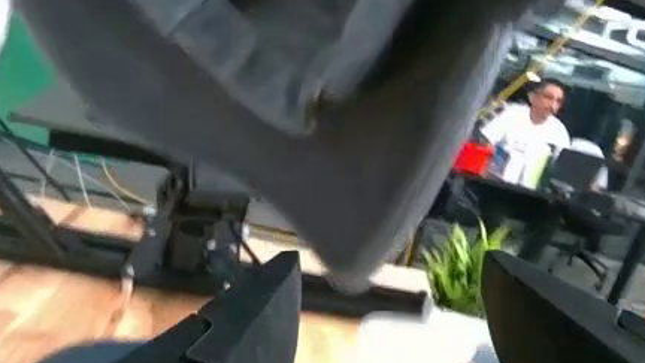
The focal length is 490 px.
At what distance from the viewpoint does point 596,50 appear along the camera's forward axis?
3601 mm

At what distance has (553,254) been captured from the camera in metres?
3.562

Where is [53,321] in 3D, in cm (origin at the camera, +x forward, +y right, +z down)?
(46.8, -25.4, 13.3)

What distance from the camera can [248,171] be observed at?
13.2 cm

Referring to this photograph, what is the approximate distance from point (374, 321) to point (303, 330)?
10.0 centimetres

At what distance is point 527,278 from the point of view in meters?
0.085

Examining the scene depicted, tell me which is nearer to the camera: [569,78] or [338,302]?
[338,302]

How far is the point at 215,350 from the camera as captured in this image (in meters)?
0.063

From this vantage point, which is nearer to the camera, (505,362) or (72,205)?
(505,362)

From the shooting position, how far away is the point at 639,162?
3762mm

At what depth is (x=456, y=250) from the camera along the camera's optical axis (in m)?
0.552

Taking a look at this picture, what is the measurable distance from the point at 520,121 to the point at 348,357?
261.6 cm

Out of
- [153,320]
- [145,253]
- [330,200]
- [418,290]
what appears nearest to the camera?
[330,200]

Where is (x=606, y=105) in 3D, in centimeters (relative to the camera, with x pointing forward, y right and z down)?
(369.5, 227.5, -60.9)

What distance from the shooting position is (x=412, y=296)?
2.169 feet

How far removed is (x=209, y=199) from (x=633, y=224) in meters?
3.124

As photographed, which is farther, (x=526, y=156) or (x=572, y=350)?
(x=526, y=156)

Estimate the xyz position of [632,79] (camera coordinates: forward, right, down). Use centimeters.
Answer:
(366.8, 247.1, -81.0)

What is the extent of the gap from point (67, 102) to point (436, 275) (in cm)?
80.5

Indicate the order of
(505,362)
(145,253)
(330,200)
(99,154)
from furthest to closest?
(99,154)
(145,253)
(330,200)
(505,362)

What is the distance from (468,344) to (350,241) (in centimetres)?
47.8

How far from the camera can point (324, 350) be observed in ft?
1.735

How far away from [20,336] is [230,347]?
0.468 meters
